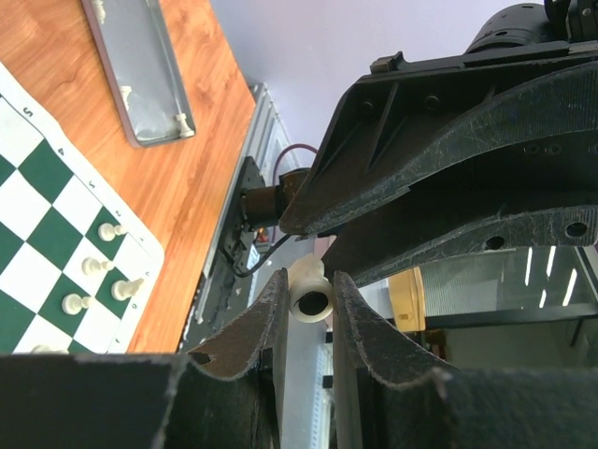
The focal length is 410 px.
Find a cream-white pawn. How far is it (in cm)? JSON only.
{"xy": [94, 267], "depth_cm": 34.0}
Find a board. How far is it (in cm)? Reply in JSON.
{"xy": [15, 201], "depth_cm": 28.4}
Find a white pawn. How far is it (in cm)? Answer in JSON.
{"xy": [111, 231], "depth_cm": 36.2}
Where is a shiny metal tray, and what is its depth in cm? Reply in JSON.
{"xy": [125, 21], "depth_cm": 42.5}
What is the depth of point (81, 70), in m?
0.360
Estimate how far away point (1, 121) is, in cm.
28.1
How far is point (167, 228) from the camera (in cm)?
45.0
